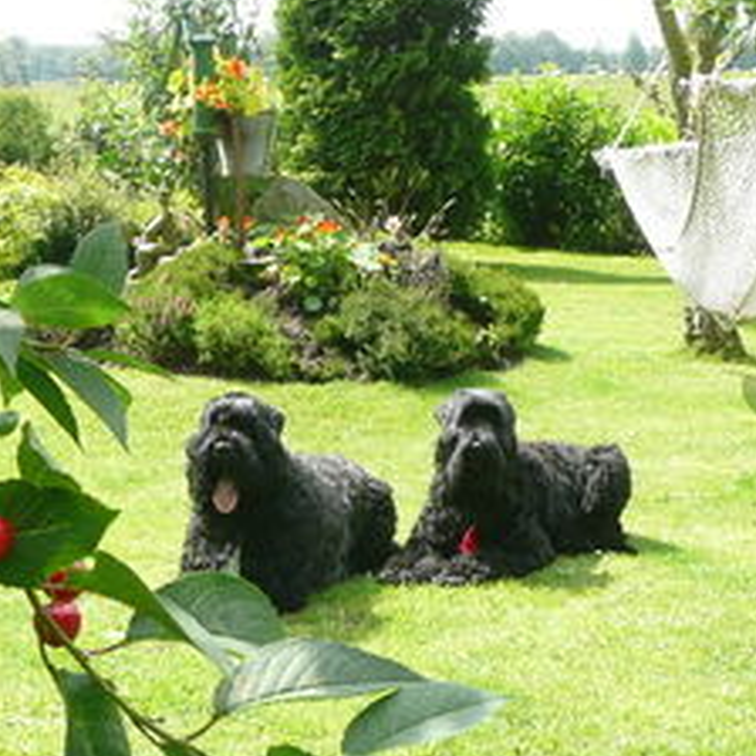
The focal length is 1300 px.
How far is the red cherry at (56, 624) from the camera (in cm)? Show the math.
Edges: (34, 624), (83, 624)
Real size: about 2.4 cm
Size in the image = 83 - 34 = 49 px
Depth = focal length * real size / size in the image = 1300 * 2.4 / 49 = 63.7 cm
